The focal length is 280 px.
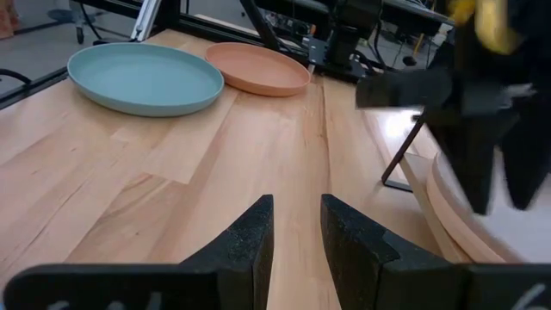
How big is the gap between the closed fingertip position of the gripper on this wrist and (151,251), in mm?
130

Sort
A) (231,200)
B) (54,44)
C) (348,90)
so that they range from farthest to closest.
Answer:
1. (54,44)
2. (348,90)
3. (231,200)

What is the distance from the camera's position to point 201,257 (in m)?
0.062

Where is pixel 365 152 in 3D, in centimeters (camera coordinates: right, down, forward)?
(12.3, -0.4, 36.8)

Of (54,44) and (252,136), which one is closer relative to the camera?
(252,136)

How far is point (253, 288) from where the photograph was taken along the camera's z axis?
63 millimetres

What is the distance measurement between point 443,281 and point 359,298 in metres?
0.035

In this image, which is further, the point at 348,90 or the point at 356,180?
the point at 348,90

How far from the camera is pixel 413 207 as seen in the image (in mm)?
301

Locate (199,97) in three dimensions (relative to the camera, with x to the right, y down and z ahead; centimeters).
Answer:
(-9.3, -7.5, 35.9)

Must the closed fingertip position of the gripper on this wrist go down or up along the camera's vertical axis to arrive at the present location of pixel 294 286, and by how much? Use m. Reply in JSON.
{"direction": "down", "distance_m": 0.073}

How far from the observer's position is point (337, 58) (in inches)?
22.04

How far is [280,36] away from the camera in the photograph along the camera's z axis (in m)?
0.639

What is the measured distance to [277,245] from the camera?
219 millimetres

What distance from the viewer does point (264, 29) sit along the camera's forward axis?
0.533 meters

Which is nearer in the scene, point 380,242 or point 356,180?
point 380,242

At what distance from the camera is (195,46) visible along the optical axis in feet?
1.671

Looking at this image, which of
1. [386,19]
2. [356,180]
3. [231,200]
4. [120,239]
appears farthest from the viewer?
[386,19]

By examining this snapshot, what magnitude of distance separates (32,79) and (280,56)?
378mm

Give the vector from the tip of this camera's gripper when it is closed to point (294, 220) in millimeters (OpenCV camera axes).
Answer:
(9, 37, 135)

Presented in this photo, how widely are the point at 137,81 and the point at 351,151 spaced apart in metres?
0.288

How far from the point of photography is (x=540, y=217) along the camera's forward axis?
21.8cm

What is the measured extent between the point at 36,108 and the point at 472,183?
0.376 meters

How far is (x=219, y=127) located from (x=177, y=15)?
346mm

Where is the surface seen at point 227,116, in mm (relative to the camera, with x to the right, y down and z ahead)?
(-55, -49, 349)

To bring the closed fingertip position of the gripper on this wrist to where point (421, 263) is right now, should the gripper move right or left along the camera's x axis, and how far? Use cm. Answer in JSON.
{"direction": "right", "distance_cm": 1.9}

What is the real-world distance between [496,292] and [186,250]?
7.52 inches
